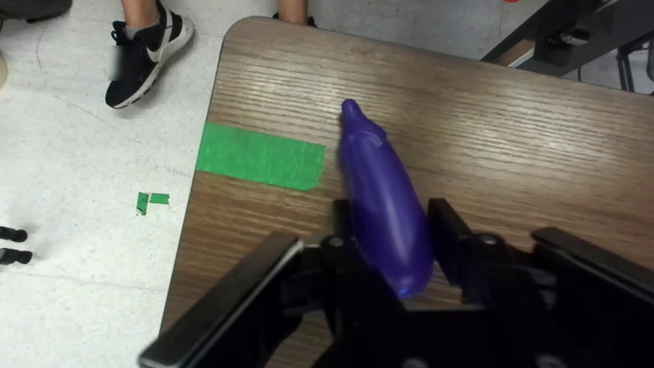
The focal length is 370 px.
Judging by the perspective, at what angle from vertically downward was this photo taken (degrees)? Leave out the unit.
2
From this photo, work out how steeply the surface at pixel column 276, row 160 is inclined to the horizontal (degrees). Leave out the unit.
1
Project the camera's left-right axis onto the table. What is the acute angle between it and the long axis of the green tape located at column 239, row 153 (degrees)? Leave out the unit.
11
